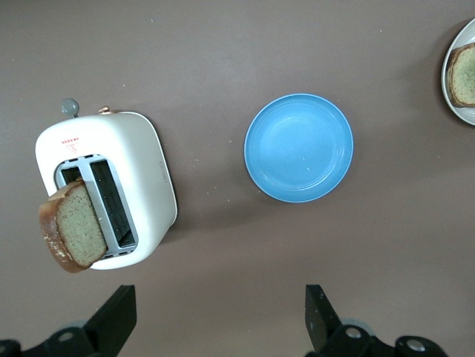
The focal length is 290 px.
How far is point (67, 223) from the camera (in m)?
0.349
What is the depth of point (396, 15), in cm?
49.2
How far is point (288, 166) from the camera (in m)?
0.546
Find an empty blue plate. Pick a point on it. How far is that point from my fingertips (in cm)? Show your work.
Where the fingertips would meet: pixel (221, 290), depth ≈ 16.4 cm
Empty blue plate: pixel (300, 147), depth ≈ 53.8 cm
Ahead = object depth - fingertip depth = 53.8 - 16.4 = 37.4 cm
Right of the fingertips ≈ 12.3 cm
Down from the fingertips ≈ -12.6 cm
Total distance = √(ahead² + right² + down²) = √(37.4² + 12.3² + (-12.6)²) = 41.3 cm
